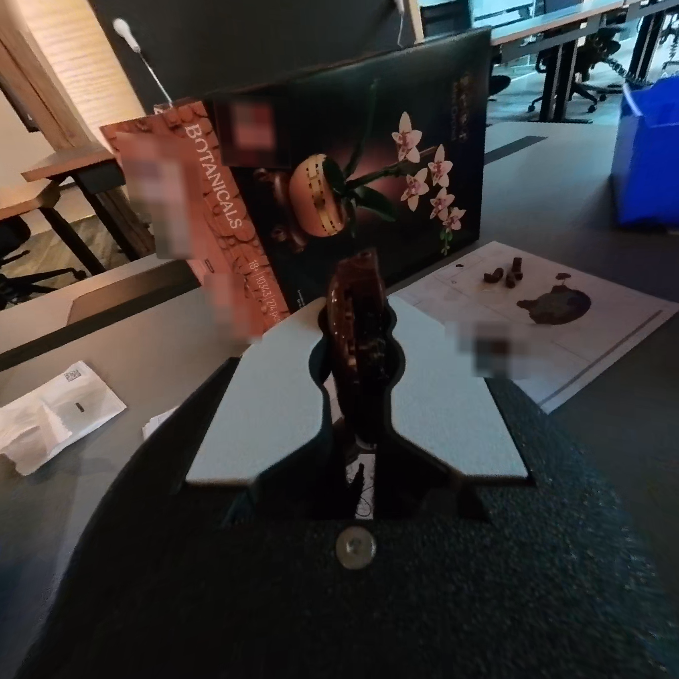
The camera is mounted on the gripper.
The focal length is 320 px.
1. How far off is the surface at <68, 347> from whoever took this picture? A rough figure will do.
The depth is 39 centimetres.
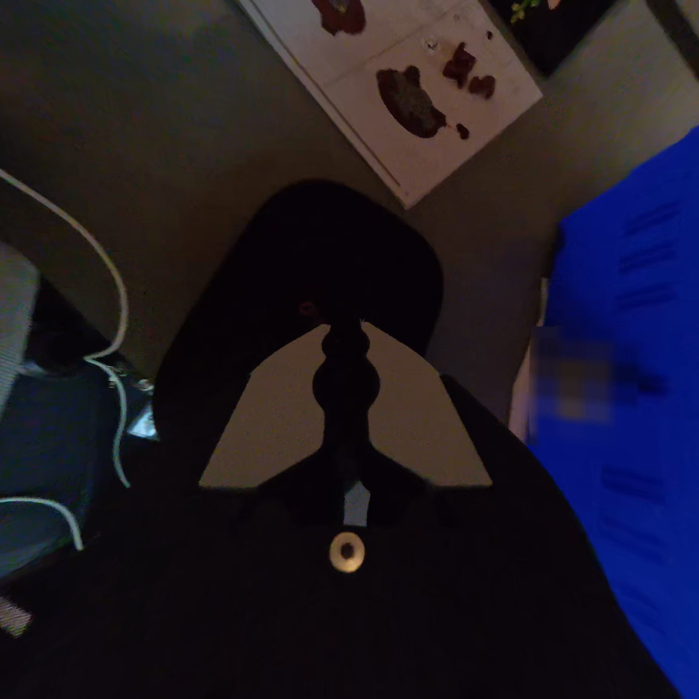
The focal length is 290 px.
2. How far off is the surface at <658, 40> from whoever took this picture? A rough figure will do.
The depth is 29 centimetres.
